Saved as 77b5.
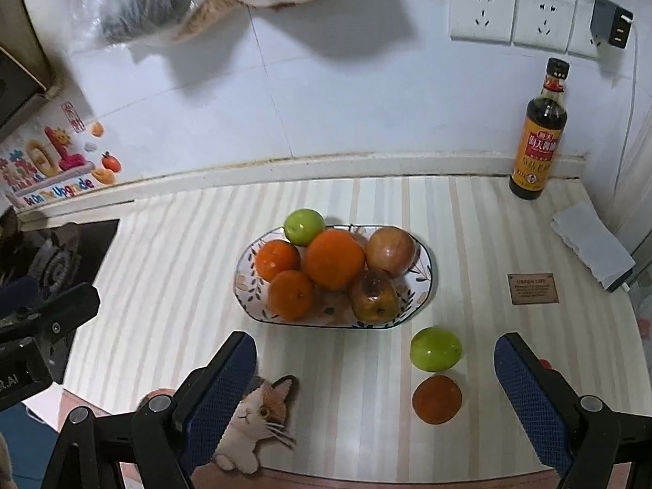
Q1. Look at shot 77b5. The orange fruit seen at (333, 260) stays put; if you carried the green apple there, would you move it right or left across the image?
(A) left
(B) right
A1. A

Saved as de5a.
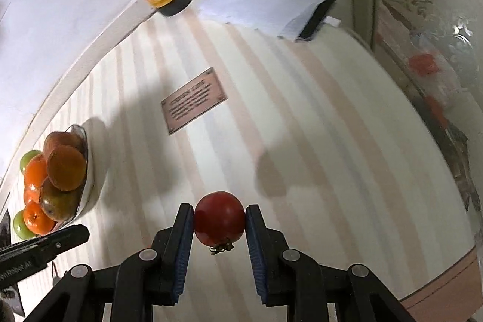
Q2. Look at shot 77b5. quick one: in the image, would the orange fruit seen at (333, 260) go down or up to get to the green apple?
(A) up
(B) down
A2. B

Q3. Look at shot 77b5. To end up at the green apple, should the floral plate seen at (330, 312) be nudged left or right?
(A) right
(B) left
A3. A

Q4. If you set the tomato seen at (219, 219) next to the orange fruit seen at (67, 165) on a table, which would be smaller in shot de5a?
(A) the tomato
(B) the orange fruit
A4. A

